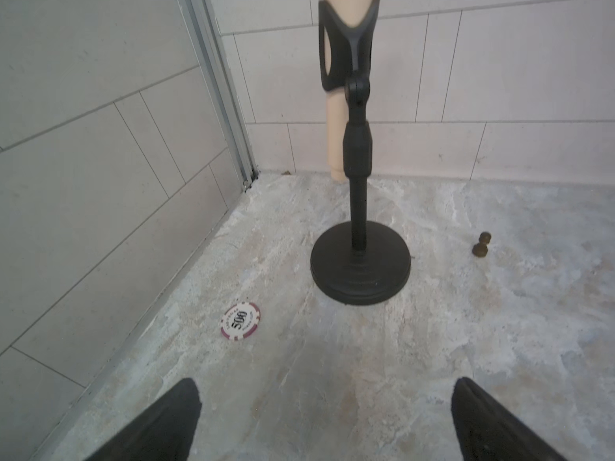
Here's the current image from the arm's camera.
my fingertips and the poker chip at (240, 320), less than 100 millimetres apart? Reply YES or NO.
NO
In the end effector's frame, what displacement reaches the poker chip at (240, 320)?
left 87 millimetres / down 103 millimetres / forward 140 millimetres
